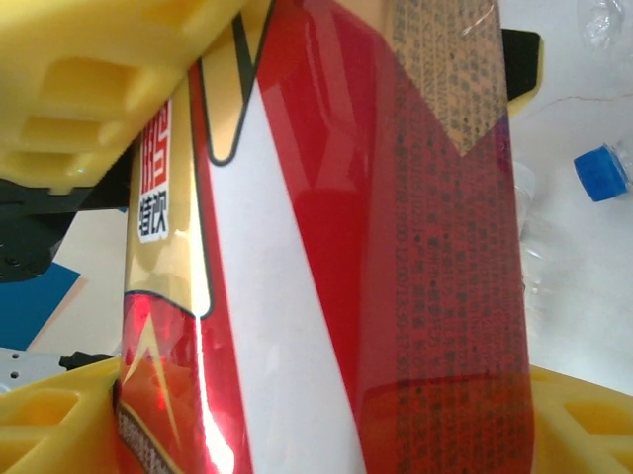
Between the surface at (x=98, y=275) and the surface at (x=23, y=164), the one closer to the camera is the surface at (x=23, y=164).
In this image, the surface at (x=38, y=305) is behind the surface at (x=554, y=389) by roughly 0.537m.
Relative to the camera, the surface at (x=508, y=69) is deeper than the surface at (x=176, y=359) by 0.042m.
